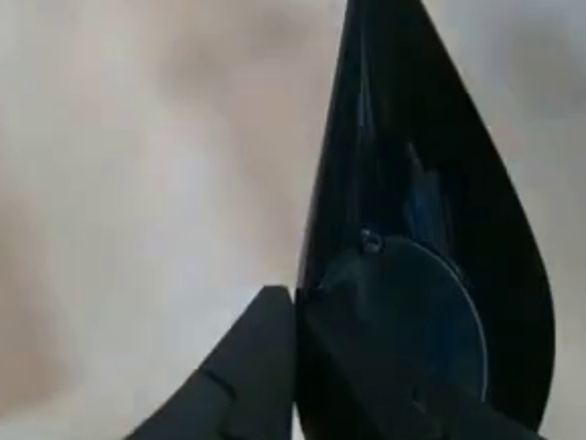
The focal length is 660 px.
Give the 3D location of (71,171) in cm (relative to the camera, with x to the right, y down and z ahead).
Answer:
(-8.7, -1.9, 25.0)

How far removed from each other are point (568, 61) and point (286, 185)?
0.158 m

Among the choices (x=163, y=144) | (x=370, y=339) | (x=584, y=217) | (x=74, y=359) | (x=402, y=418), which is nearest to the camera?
(x=402, y=418)

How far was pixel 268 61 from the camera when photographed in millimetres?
289

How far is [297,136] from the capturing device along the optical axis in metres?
0.278

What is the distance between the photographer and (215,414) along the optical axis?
6.5 centimetres

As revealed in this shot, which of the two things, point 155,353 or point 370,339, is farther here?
point 155,353

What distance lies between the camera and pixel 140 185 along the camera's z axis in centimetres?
25.4

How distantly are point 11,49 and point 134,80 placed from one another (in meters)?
0.053

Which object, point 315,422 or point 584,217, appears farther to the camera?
point 584,217

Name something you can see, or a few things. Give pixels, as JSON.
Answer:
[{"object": "glossy black pointed teardrop plate", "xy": [424, 240]}]

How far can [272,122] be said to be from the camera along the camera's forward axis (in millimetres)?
277

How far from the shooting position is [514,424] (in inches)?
2.62

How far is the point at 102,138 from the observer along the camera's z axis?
25.8 cm

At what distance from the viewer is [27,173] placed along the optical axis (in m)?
0.246

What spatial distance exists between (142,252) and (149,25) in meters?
0.105

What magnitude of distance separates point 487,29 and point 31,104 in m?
0.213

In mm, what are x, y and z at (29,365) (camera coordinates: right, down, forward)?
(-91, 50, 221)
